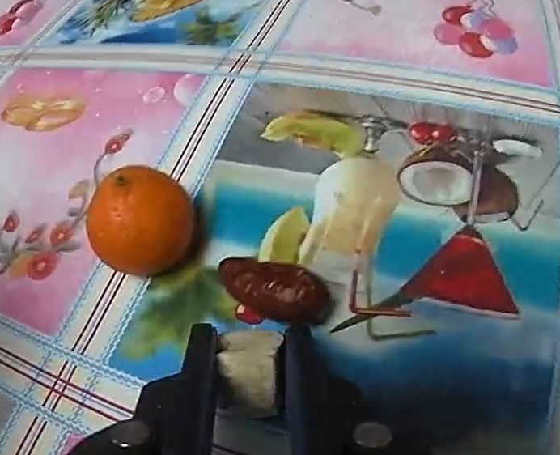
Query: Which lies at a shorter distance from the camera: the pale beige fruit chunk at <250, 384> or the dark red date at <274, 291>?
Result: The pale beige fruit chunk.
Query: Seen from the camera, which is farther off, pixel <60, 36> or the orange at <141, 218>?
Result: Pixel <60, 36>.
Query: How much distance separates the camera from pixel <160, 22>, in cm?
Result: Around 24.6cm.
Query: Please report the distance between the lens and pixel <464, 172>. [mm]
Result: Around 160mm.
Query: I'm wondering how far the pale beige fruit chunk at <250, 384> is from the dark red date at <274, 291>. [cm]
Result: Around 3.1cm.
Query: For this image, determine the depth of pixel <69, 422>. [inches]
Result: Around 5.0in.
